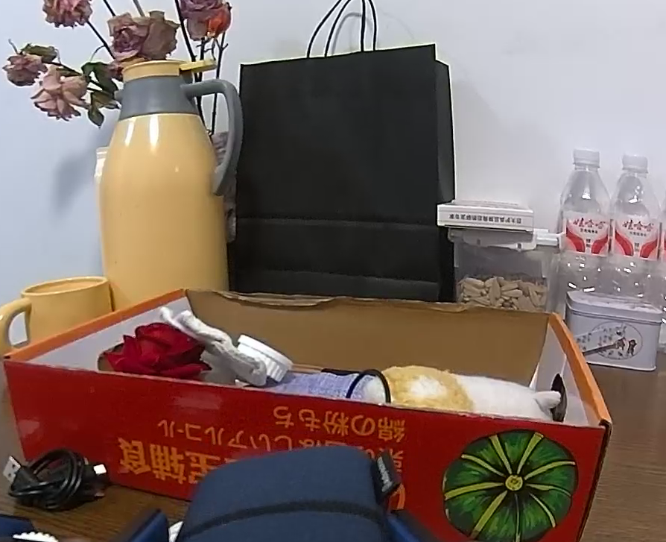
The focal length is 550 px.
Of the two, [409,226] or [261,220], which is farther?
[261,220]

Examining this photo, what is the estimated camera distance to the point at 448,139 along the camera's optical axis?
2.122ft

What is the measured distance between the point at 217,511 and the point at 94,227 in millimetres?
911

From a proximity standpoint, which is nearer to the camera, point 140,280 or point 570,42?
point 140,280

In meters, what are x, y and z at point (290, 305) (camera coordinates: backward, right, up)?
(-0.480, -0.036, -0.030)

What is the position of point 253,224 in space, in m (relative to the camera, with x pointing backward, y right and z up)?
(-0.685, -0.097, 0.059)

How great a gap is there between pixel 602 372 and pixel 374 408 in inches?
15.13

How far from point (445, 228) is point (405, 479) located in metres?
0.40

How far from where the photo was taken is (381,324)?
0.46 metres

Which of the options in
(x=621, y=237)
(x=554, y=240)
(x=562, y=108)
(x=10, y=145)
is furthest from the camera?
(x=10, y=145)

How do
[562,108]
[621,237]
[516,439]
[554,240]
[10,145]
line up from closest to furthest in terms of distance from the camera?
[516,439] < [554,240] < [621,237] < [562,108] < [10,145]

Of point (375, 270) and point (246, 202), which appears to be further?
point (246, 202)

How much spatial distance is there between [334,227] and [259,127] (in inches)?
6.32

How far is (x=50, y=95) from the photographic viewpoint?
613 millimetres

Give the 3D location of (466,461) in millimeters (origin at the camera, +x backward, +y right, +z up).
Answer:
(-220, 58, -78)

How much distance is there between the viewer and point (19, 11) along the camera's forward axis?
3.057 ft

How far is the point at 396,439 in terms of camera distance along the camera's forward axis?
0.23 meters

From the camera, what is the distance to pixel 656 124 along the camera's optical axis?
1.966 feet

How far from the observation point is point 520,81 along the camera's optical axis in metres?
0.66

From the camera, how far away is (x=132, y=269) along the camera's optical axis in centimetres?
55.9

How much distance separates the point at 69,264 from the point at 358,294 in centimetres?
60.6

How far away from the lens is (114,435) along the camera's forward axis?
0.891 ft

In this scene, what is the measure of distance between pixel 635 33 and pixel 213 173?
0.56m
